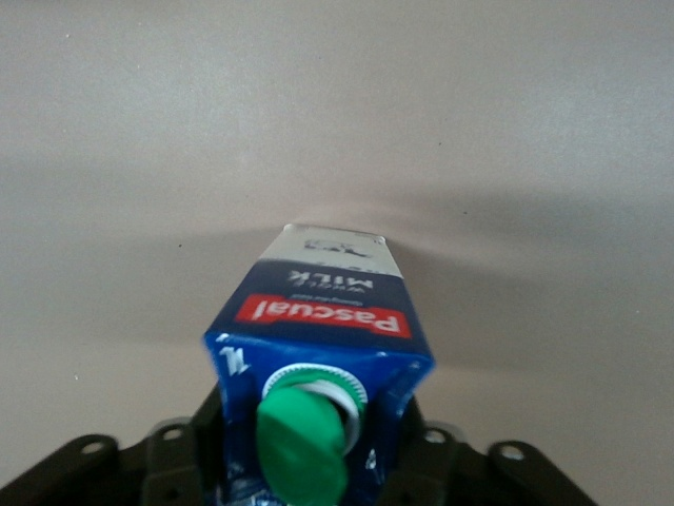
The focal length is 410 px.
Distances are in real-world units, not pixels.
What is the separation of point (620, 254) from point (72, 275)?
1.403ft

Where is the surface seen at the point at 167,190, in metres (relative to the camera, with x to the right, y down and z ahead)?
(-0.130, -0.051, 0.307)

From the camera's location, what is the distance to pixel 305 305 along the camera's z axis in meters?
0.137

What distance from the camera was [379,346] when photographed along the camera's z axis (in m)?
0.115

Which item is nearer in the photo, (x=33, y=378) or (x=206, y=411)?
(x=206, y=411)

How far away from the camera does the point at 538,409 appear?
1.103 ft

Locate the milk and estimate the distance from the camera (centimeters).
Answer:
(321, 317), 12.8 centimeters

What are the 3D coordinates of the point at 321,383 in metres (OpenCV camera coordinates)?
(-0.005, 0.034, 0.111)

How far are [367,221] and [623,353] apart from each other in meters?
0.230

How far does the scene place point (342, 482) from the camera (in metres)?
0.110

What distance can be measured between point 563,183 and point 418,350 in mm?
238

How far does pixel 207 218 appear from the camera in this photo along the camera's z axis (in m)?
0.311

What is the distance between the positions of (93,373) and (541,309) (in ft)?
1.232

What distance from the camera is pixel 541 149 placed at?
287 mm

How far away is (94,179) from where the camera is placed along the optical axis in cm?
30.8

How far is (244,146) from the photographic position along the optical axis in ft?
0.974

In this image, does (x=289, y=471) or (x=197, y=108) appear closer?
(x=289, y=471)

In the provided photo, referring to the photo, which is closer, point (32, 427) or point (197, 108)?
point (197, 108)
